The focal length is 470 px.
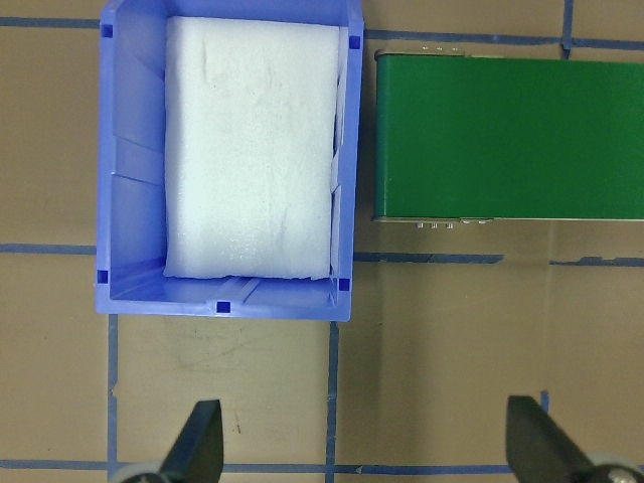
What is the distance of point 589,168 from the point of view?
1.505 feet

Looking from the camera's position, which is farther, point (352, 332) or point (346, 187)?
point (352, 332)

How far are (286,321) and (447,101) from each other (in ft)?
0.94

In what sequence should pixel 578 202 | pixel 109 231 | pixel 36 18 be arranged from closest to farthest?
pixel 109 231, pixel 578 202, pixel 36 18

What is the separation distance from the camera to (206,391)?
0.53m

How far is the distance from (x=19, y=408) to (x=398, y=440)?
1.419 feet

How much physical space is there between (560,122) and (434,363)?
28.8 cm

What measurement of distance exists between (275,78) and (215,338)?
0.29 meters

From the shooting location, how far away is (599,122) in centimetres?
45.9

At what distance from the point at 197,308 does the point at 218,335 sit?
0.16 m

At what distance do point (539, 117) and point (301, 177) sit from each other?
24.3 centimetres

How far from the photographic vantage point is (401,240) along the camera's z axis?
1.695 feet

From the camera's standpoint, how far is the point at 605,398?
0.55 m

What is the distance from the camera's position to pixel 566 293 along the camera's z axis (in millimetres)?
529

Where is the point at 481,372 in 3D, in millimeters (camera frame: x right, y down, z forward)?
(174, 150, 538)

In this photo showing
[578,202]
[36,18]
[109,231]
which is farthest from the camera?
[36,18]

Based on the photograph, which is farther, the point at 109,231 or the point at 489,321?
the point at 489,321

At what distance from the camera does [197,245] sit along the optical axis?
482mm

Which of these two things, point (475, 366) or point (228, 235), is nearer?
point (228, 235)

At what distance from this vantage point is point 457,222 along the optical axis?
1.681ft

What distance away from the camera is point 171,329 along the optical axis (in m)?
0.52

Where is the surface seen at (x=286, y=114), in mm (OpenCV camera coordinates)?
(-45, -132, 480)

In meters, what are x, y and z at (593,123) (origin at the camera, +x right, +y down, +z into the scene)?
(0.258, -0.118, 0.459)
